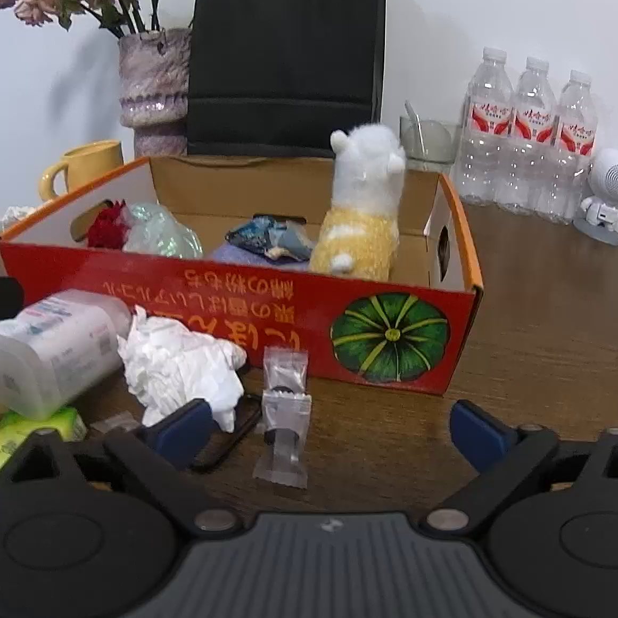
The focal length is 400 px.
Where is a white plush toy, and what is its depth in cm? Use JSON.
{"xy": [357, 244], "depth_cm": 25.5}
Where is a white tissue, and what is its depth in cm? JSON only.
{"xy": [173, 364], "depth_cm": 18.9}
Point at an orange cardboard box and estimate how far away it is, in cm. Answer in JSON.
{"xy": [398, 333], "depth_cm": 19.7}
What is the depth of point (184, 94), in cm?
49.7
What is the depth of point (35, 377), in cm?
14.8
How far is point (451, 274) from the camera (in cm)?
24.8
